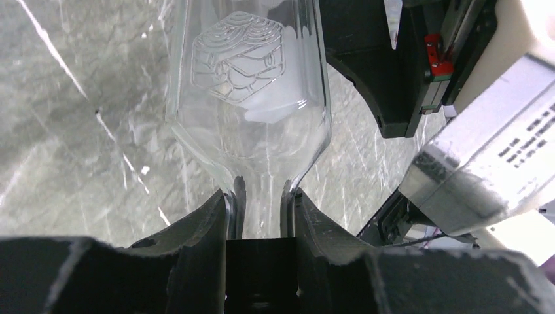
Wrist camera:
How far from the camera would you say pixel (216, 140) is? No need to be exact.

~0.13 metres

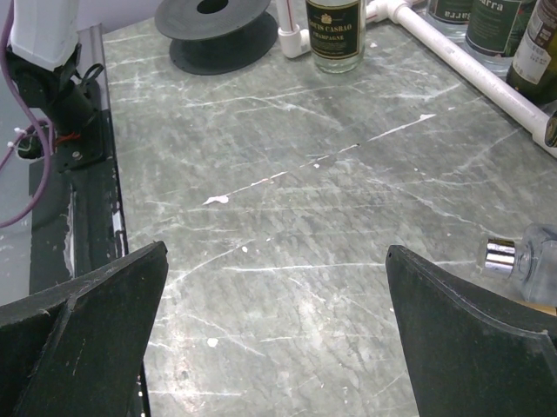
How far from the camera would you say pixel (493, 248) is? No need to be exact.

~0.30 metres

